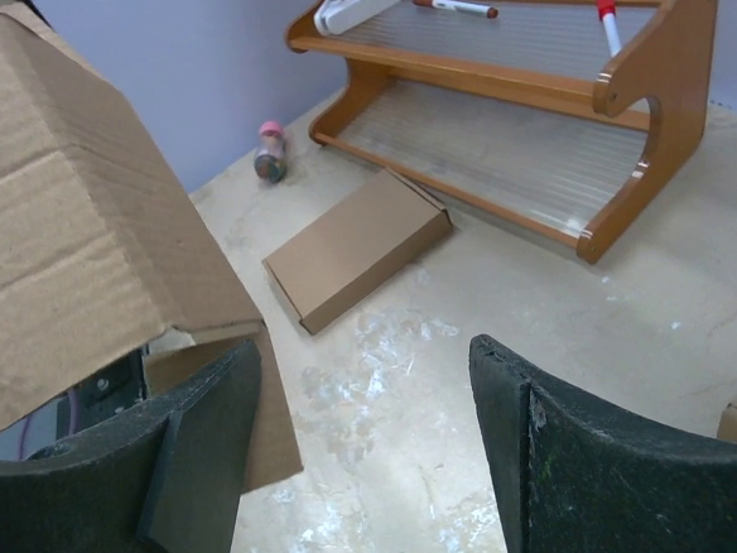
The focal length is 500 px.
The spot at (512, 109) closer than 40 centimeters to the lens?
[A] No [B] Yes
A
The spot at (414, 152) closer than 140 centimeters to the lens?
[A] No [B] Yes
B
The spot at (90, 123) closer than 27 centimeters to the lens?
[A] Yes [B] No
A
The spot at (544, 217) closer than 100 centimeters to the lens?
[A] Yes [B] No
A
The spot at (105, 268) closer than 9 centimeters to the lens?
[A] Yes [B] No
B
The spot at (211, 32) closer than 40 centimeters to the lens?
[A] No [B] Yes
A
